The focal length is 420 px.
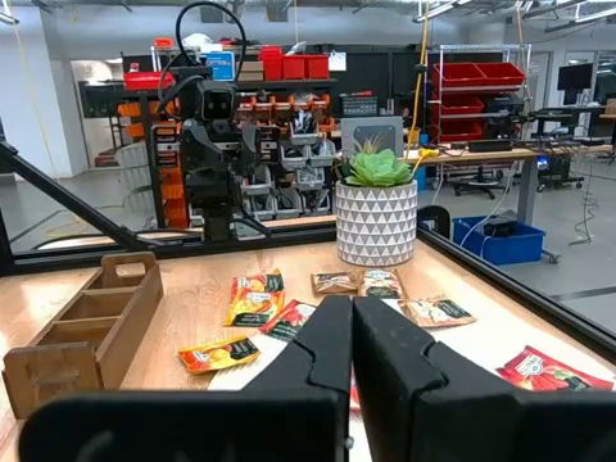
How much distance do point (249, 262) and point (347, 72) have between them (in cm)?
431.4

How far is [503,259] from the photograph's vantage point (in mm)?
2662

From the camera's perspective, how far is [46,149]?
4.60 m

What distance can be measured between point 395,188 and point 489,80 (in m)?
3.75

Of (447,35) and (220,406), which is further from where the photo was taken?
(447,35)

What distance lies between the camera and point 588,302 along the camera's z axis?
2183 mm

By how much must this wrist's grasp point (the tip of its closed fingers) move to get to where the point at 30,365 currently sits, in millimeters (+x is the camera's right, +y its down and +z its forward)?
(-240, 92, 230)

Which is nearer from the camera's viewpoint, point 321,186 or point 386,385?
point 386,385

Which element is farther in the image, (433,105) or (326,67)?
(433,105)

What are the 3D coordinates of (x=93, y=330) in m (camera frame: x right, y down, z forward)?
(-0.219, 0.102, 0.421)

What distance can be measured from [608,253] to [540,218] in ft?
2.82

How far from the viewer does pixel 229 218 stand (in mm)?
743

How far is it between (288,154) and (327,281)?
1.77m

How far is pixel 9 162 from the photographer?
627mm

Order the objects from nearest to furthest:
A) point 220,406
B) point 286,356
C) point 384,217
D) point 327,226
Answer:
1. point 220,406
2. point 286,356
3. point 384,217
4. point 327,226

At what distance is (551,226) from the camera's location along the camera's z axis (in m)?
3.37

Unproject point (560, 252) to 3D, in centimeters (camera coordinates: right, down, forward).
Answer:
(174.5, 14.7, 285.8)

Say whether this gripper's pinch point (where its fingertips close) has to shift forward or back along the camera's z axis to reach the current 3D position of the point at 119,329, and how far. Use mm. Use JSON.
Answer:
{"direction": "forward", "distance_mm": 293}

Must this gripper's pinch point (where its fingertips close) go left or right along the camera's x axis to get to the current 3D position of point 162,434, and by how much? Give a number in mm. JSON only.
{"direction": "left", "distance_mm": 23}

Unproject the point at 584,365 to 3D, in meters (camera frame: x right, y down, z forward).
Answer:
(0.262, 0.127, 0.389)

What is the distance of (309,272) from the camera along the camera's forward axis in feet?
2.09

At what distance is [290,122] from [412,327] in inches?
88.58

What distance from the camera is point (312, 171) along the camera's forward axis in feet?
7.47

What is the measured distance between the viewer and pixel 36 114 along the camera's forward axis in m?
4.54

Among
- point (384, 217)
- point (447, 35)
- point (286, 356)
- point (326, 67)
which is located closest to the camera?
point (286, 356)

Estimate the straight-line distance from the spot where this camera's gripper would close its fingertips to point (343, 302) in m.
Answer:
0.01

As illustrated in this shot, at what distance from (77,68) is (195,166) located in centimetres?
495.2
